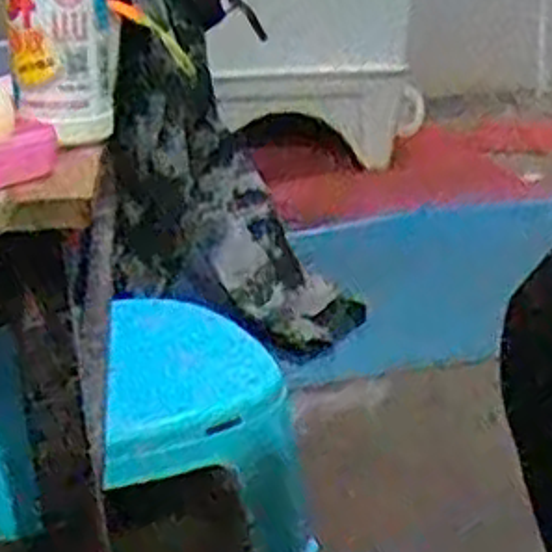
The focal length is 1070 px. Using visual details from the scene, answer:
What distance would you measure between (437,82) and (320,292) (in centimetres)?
81.5

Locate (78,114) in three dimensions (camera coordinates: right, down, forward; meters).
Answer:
(-0.120, -0.098, 0.641)

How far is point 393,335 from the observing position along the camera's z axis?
143.9cm

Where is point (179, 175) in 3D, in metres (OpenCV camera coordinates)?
(-0.133, -0.137, 1.452)

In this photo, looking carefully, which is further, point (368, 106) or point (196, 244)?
point (368, 106)

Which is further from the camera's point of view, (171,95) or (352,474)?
(171,95)

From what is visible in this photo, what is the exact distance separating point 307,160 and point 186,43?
599 millimetres

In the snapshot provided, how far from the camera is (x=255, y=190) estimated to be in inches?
62.42

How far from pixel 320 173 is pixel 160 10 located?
703 millimetres

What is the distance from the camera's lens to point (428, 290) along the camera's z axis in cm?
154.5

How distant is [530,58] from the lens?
221.4 cm

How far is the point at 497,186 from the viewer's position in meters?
2.253

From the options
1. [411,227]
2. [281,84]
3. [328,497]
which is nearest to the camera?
[328,497]

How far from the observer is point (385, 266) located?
1.570 meters

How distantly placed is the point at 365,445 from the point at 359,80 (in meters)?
0.968

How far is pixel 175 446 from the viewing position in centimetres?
86.4

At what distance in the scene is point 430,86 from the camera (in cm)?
211.0

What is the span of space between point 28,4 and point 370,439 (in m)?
0.724

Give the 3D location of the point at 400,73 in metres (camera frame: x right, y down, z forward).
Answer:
(0.234, -0.383, 2.046)

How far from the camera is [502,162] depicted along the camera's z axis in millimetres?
2230

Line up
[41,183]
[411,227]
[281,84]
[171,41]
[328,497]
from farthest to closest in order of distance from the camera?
[281,84], [411,227], [171,41], [328,497], [41,183]

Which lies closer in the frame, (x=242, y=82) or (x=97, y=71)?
(x=97, y=71)

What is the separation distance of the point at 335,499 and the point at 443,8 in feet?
3.889
